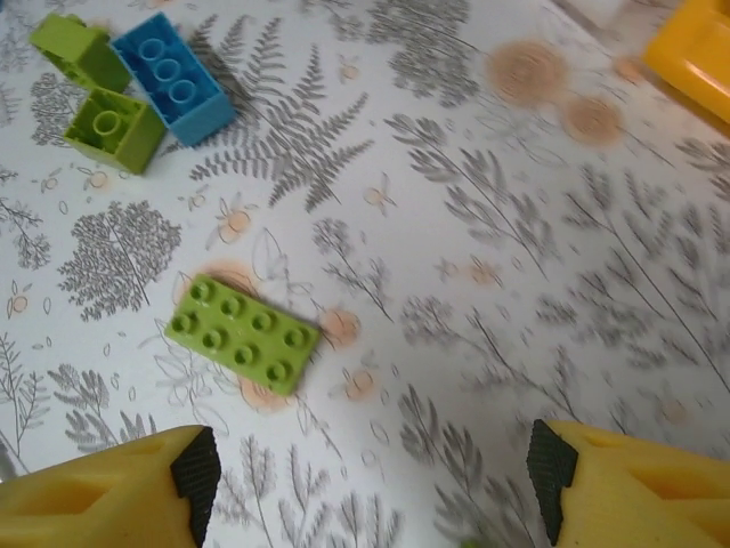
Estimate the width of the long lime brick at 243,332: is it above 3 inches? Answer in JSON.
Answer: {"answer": false}
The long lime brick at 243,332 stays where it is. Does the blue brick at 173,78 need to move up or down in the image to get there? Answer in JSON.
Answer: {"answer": "down"}
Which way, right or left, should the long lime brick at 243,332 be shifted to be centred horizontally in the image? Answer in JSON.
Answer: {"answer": "right"}
